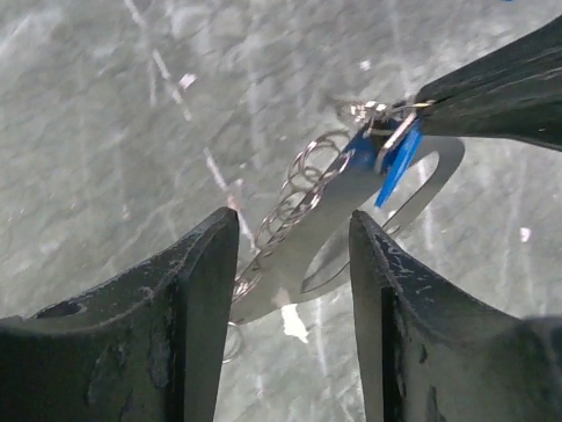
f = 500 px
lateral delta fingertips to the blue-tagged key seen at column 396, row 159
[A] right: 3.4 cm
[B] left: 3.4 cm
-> [A]
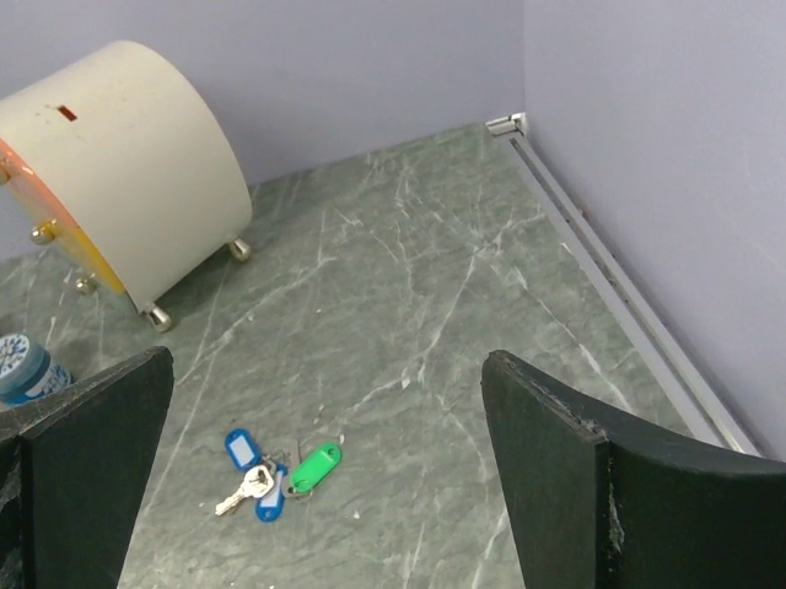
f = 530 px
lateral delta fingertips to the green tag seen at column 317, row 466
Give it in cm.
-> Left: 1.9 cm.
